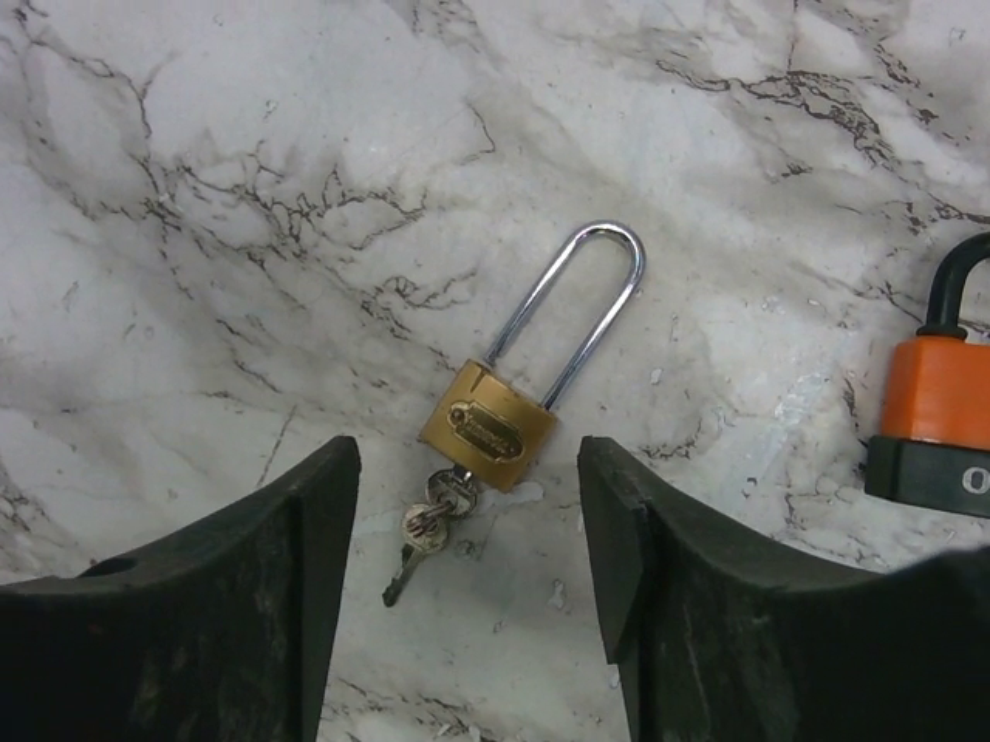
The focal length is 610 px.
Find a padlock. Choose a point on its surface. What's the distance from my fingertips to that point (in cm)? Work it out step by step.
Where the fingertips would meet: at (469, 448), depth ≈ 14.9 cm
Padlock: at (486, 425), depth ≈ 16.5 cm
Forward = object depth − fingertip depth = 16.5 − 14.9 = 1.6 cm
Right of the fingertips ≈ 0.4 cm
Down from the fingertips ≈ -0.4 cm
Total distance = √(forward² + right² + down²) = √(1.6² + 0.4² + (-0.4)²) = 1.7 cm
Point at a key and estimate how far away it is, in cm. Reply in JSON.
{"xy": [427, 541], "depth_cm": 17.6}
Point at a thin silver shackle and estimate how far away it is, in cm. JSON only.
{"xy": [613, 231], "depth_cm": 16.9}
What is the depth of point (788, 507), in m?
0.168
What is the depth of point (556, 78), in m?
0.171
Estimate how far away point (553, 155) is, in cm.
17.2
